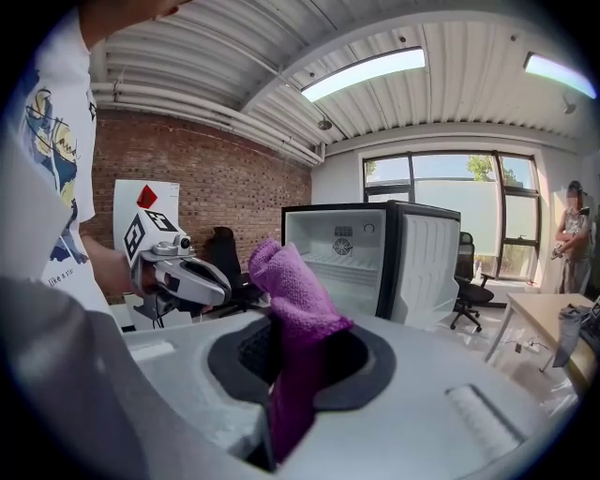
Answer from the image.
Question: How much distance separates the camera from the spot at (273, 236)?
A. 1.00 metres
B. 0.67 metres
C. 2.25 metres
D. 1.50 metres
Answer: C. 2.25 metres

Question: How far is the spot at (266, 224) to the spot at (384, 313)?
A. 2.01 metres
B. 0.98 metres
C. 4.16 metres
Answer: A. 2.01 metres

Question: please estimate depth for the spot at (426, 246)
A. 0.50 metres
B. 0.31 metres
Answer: B. 0.31 metres

